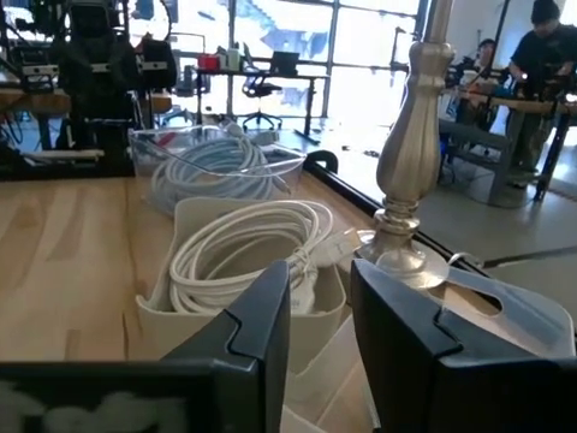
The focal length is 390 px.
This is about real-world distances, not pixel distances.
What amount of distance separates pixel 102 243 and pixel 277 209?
235mm

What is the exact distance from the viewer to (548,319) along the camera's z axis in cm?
27.3

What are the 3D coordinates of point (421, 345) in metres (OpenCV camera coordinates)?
(0.022, 0.021, 0.063)

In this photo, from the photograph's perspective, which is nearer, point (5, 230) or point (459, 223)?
point (5, 230)

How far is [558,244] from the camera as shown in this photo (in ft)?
8.625

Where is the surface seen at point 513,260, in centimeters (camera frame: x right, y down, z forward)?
(137.9, 26.8, 236.9)

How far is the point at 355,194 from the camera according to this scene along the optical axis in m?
0.662

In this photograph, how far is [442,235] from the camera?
265.9 centimetres

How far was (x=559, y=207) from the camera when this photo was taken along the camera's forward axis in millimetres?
3273

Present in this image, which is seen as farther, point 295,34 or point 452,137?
point 295,34

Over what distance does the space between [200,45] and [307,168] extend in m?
4.250

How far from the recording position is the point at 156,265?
436 mm

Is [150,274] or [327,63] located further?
[327,63]

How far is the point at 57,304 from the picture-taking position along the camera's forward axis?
0.360 meters

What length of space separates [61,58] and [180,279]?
1.184 ft

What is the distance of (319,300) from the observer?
286 mm

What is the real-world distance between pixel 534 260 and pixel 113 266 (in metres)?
2.610

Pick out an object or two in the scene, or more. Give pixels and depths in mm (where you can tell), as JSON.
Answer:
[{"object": "silver stem", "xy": [414, 143], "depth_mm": 362}, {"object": "USB bin", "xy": [510, 315], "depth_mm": 300}, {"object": "white cable coil", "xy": [245, 245]}]
